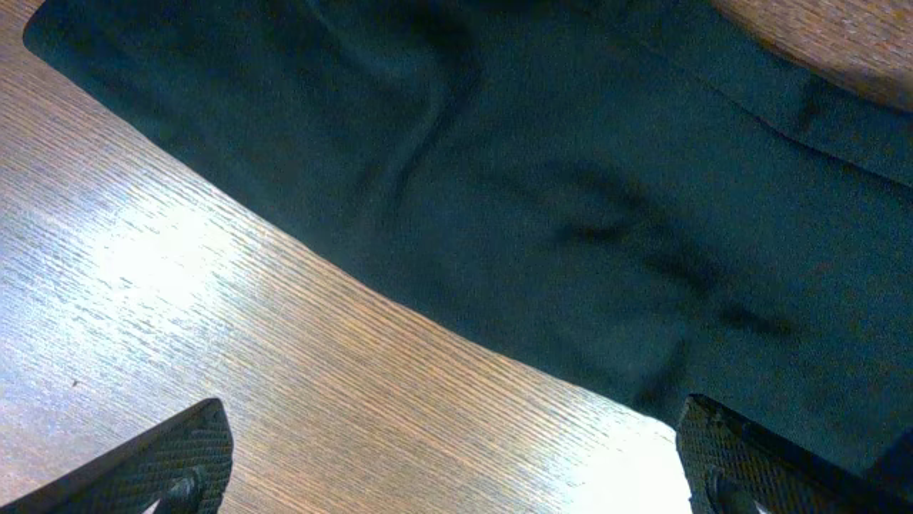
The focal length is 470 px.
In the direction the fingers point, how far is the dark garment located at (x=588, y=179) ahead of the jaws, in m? around 0.08 metres
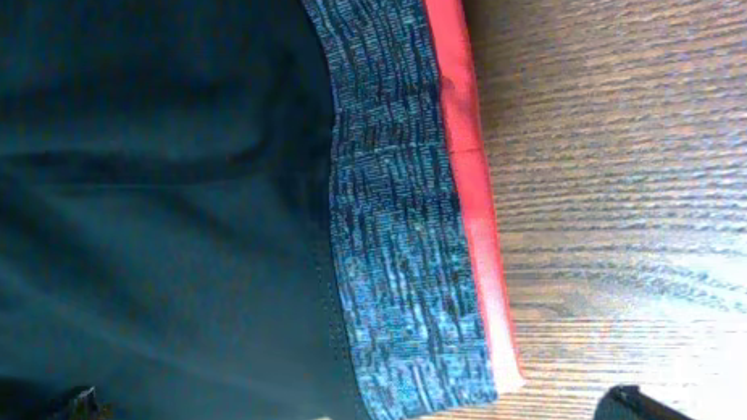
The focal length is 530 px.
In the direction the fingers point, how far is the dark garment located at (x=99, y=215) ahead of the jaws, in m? around 0.10 metres
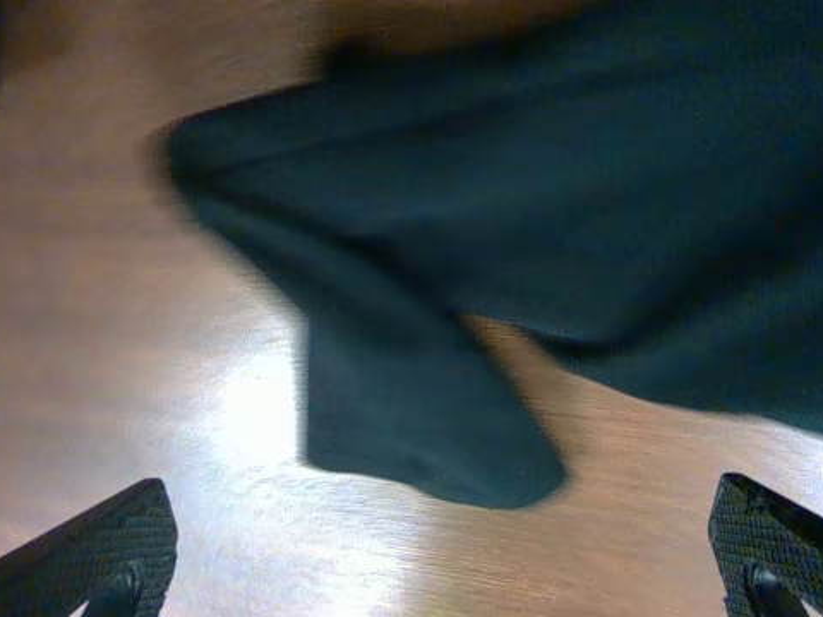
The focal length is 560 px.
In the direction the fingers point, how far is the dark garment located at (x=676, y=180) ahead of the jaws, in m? around 0.10 metres
